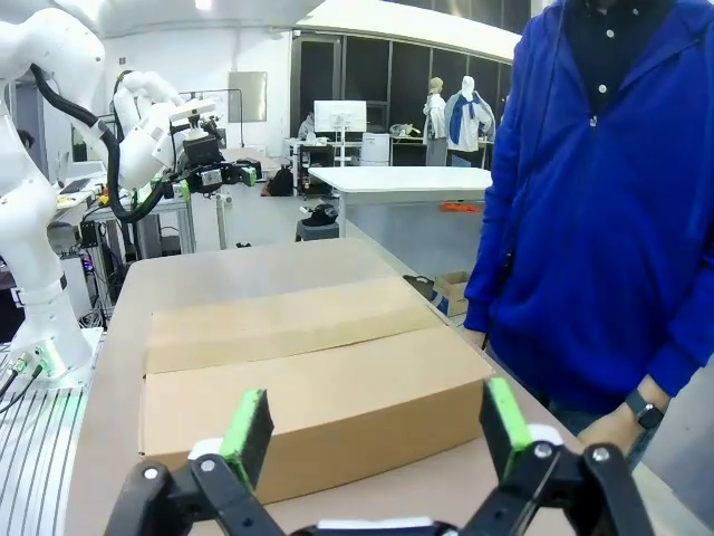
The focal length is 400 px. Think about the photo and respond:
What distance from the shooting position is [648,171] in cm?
37.6

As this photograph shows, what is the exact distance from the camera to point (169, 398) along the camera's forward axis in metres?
0.321

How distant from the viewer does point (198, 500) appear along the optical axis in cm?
9.0

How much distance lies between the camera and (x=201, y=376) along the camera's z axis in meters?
0.362

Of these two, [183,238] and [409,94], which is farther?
[409,94]

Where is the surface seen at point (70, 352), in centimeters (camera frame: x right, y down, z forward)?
(-58.3, 15.3, 66.6)

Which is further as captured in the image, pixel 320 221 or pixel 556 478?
pixel 320 221

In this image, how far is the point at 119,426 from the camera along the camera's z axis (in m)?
0.420

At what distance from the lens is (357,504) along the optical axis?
35.3 centimetres

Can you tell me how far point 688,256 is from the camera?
1.187 ft

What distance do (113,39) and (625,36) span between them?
6.139 metres

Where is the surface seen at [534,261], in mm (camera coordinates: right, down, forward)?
(258, -22, 548)

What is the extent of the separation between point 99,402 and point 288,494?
0.303 metres

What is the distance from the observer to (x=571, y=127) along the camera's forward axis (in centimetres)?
45.8

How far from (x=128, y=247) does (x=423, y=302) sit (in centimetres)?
249.7

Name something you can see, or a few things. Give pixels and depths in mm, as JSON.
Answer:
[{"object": "closed box", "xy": [301, 385], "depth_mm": 372}]

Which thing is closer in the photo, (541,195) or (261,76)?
(541,195)

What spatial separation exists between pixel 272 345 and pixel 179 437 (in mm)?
167
